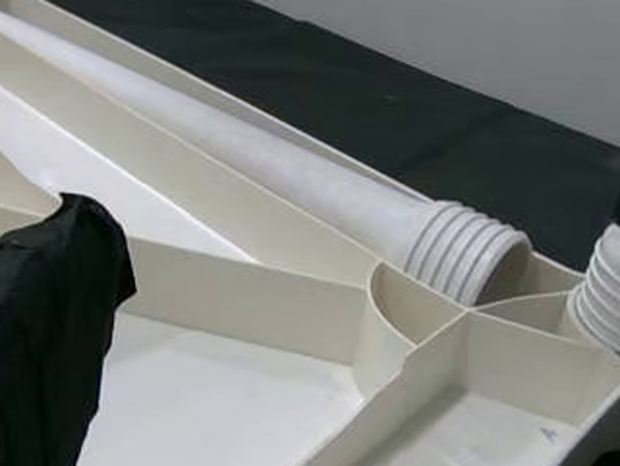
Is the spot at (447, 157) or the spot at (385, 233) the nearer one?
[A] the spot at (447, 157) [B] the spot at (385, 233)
B

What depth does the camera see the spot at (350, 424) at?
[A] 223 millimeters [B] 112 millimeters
A

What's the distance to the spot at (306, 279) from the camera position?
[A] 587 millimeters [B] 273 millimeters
B

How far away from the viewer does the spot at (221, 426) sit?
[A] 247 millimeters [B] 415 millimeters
A

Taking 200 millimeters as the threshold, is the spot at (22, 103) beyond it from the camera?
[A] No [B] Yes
B

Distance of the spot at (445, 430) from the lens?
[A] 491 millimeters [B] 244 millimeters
B

